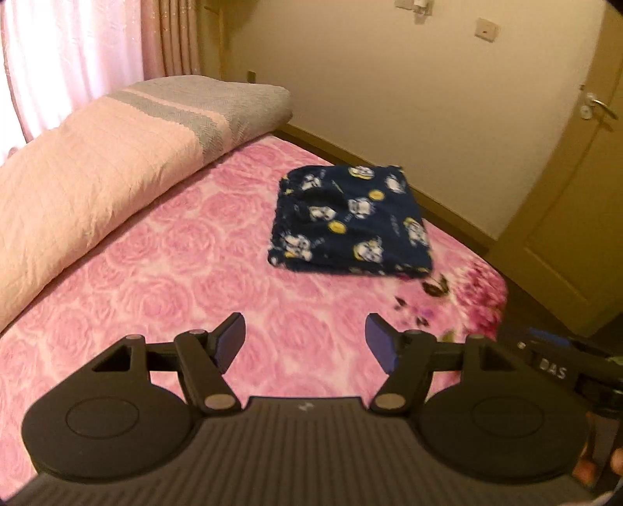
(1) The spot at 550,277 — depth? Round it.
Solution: 1.10 m.
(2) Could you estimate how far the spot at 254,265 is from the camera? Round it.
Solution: 0.56 m.
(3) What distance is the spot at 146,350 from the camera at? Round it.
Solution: 0.08 m.
